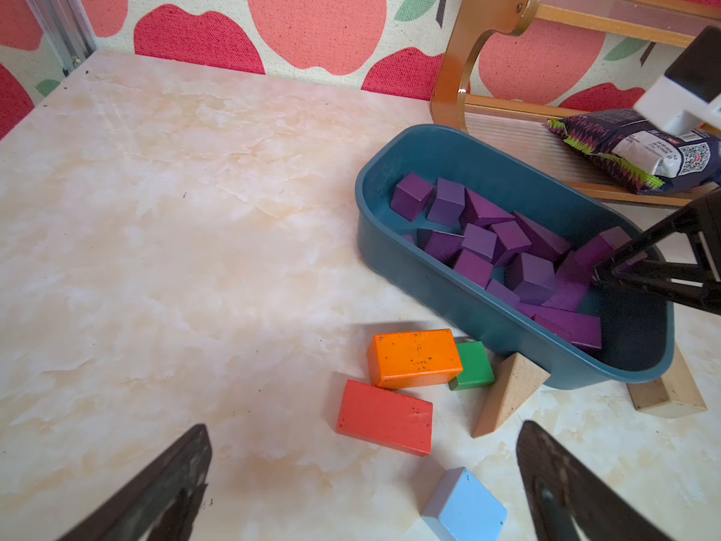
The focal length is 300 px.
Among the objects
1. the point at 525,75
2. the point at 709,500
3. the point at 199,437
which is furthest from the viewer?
the point at 525,75

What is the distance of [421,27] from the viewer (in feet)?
1.411

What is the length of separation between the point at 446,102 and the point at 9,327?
461 millimetres

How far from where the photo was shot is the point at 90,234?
24.8 cm

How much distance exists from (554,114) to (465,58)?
21.6cm

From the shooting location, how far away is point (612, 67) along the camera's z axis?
476mm

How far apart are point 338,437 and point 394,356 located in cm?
6.0

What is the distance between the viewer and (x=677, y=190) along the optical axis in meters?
0.352

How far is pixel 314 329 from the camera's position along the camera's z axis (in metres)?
0.235

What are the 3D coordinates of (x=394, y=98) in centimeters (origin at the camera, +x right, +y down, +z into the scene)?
(5.2, -24.2, 45.2)

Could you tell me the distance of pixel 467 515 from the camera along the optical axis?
0.535 ft

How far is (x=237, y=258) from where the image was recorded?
0.258m

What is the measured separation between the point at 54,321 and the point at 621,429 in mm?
417

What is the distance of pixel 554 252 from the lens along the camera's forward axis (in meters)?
0.277

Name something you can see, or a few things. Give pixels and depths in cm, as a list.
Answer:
- flat red rectangular block (384, 417): 19.5 cm

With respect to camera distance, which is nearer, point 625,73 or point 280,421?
point 280,421

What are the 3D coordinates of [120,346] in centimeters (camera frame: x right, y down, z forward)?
(-16.3, 4.8, 20.7)

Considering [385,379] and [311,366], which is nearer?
[385,379]
